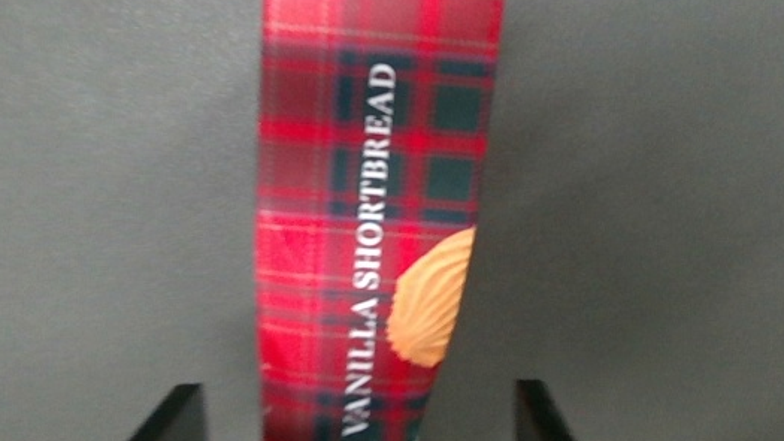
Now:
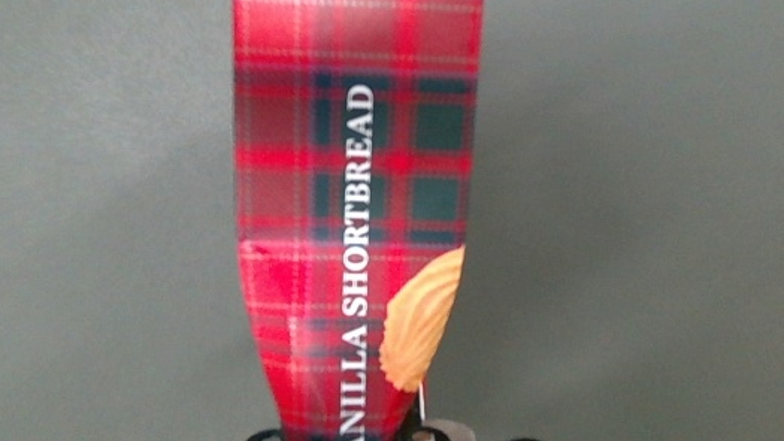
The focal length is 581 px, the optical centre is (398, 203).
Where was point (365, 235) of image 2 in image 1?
moved
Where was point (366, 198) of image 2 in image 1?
moved
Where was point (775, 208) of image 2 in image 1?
out of view
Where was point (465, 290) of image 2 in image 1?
[556, 295]
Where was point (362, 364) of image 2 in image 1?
moved
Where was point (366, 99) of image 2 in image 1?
moved
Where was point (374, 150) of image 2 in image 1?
moved
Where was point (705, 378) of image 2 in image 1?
out of view
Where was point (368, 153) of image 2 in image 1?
moved
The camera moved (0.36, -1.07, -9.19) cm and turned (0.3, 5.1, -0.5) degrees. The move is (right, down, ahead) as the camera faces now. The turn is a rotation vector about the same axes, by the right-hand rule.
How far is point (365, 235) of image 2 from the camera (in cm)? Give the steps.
Match in image 1: it moved, so can't triangulate
Estimated depth ≈ 9.5 cm
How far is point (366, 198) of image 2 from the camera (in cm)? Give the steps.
Match in image 1: it moved, so can't triangulate
Estimated depth ≈ 9.4 cm
